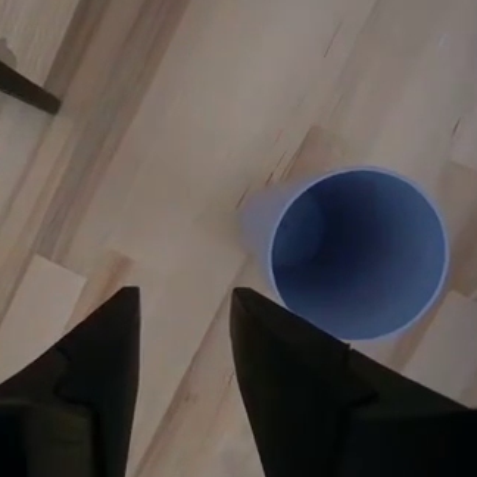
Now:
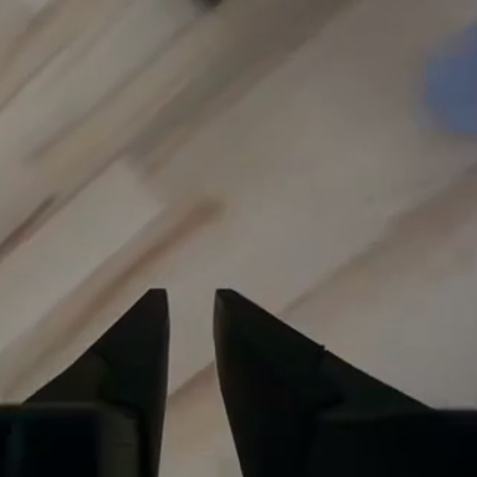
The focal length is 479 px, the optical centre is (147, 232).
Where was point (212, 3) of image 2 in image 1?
[54, 110]
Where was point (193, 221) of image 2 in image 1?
[115, 277]
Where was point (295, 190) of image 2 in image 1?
[181, 219]
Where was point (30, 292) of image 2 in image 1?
hidden
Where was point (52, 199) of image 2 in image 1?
out of view
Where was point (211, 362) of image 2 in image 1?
[181, 383]
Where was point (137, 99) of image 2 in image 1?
[30, 201]
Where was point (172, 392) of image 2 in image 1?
[162, 422]
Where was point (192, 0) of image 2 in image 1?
[39, 111]
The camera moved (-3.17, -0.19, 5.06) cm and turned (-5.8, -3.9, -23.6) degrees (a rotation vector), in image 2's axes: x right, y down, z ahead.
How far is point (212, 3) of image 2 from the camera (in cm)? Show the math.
Same point in image 1: (54, 110)
Lens distortion: small
Corrected for the turn = (54, 110) rotated by (5.8, 3.9, 23.6) degrees = (152, 38)
Shift in x = 152 - 212 = -60 px
Pixels from centre = 152 - 147 = 5 px
Depth = (focal length * move right - pixels from centre * move ahead) / shift = (479 * (-3.17) - 5 * 5.06) / (-60) = (-1518.43 - 25.3) / (-60) = -1543.73 / (-60) = 25.7 cm
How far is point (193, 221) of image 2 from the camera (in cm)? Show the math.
Same point in image 1: (115, 277)
Lens distortion: small
Corrected for the turn = (115, 277) rotated by (5.8, 3.9, 23.6) degrees = (141, 220)
Shift in x = 141 - 193 = -52 px
Pixels from centre = 141 - 147 = -6 px
Depth = (focal length * move right - pixels from centre * move ahead) / shift = (479 * (-3.17) - (-6) * 5.06) / (-52) = (-1518.43 - (-30.36)) / (-52) = -1488.07 / (-52) = 28.6 cm
